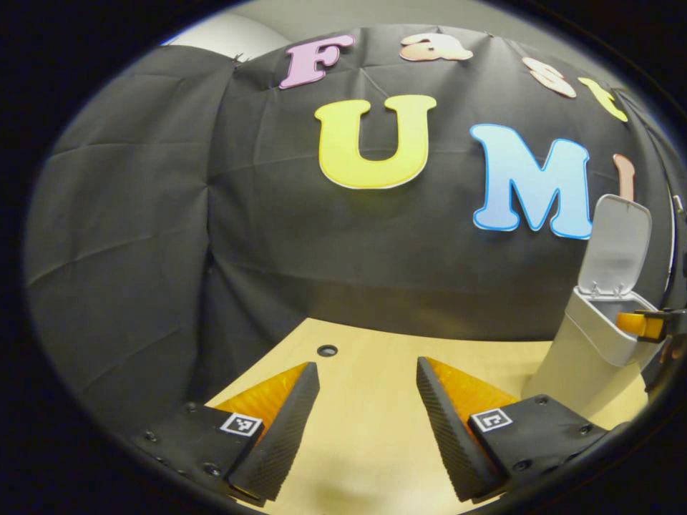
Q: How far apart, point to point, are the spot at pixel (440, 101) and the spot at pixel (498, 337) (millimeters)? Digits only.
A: 793
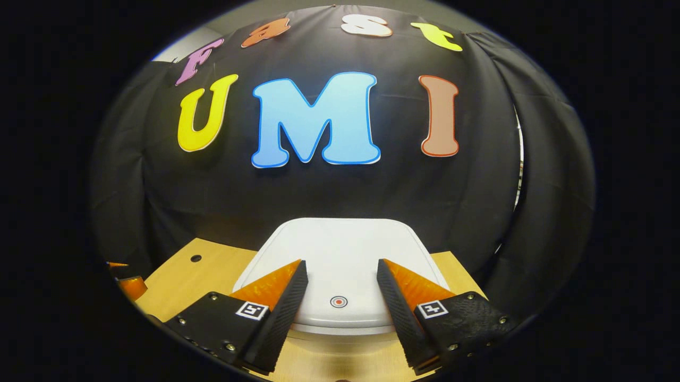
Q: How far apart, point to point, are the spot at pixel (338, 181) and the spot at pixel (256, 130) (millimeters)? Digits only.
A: 287
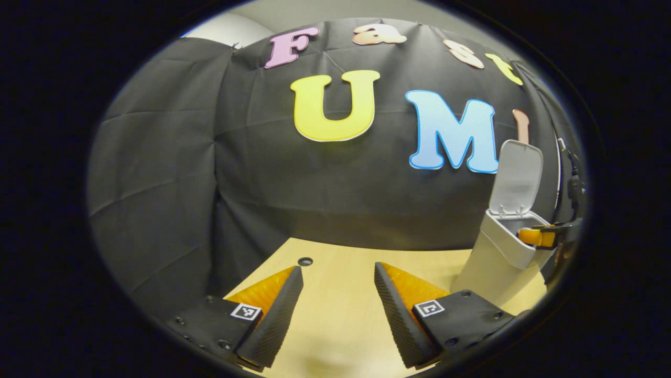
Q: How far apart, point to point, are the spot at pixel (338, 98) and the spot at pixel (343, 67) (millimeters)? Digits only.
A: 170
